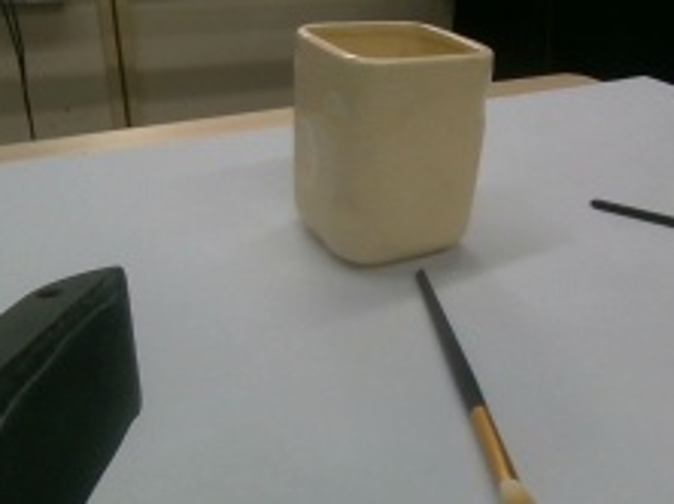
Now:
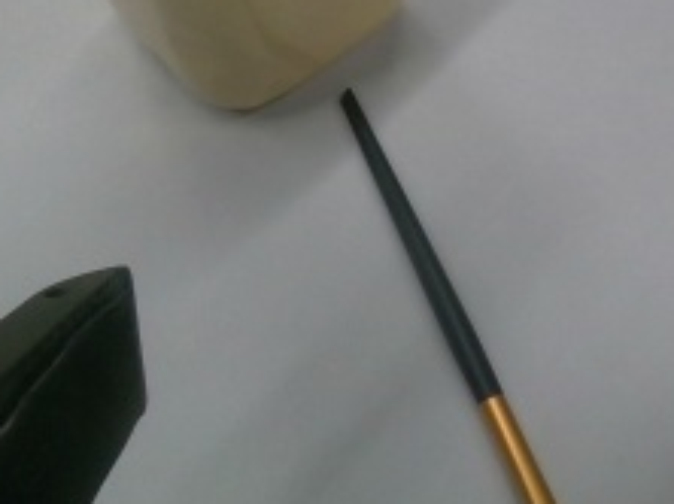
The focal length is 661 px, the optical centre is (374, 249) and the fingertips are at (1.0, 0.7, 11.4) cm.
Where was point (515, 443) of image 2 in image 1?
[491, 431]
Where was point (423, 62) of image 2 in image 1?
[470, 270]
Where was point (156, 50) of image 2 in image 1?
[315, 227]
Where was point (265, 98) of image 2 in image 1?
[372, 259]
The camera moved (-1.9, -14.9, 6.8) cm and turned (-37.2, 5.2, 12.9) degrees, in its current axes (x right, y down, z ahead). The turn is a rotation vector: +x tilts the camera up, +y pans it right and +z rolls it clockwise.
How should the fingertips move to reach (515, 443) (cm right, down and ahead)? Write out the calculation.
Match in image 1: (491, 431)
Lens distortion: small
Without the rotation = (491, 431) rotated by (37.2, -5.2, -12.9) degrees = (420, -37)
Disparity in y = -37 - 443 = -480 px
Pixels from centre = -37 - 249 = -286 px
Depth = (focal length * move down - pixels from centre * move ahead) / disparity = (661 * (-14.9) - (-286) * 6.8) / (-480) = (-9848.9 - (-1944.8)) / (-480) = -7904.1 / (-480) = 16.5 cm
Right of the camera = (x - centre x) * depth / focal length = (515 - 374) * 16.5 / 661 = 3.5 cm
Down from the camera = (y - centre y) * depth / focal length = (443 - 249) * 16.5 / 661 = 4.8 cm
From the fingertips = (right, down, depth) - fingertips = (3.5, 4.8, 16.5) - (1.0, 0.7, 11.4) = (2.5, 4.1, 5.1) cm
Between the fingers? no
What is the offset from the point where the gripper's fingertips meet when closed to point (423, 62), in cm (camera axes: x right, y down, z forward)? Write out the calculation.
Match in image 1: (470, 270)
Lens distortion: small
Without the rotation = (470, 270) rotated by (37.2, -5.2, -12.9) degrees = (368, -236)
Disparity in y = -236 - 62 = -298 px
Pixels from centre = -236 - 249 = -485 px
Depth = (focal length * move down - pixels from centre * move ahead) / disparity = (661 * (-14.9) - (-485) * 6.8) / (-298) = (-9848.9 - (-3298)) / (-298) = -6550.9 / (-298) = 22.0 cm
Right of the camera = (x - centre x) * depth / focal length = (423 - 374) * 22.0 / 661 = 1.6 cm
Down from the camera = (y - centre y) * depth / focal length = (62 - 249) * 22.0 / 661 = -6.2 cm
From the fingertips = (right, down, depth) - fingertips = (1.6, -6.2, 22.0) - (1.0, 0.7, 11.4) = (0.6, -6.9, 10.6) cm
Between the fingers? no
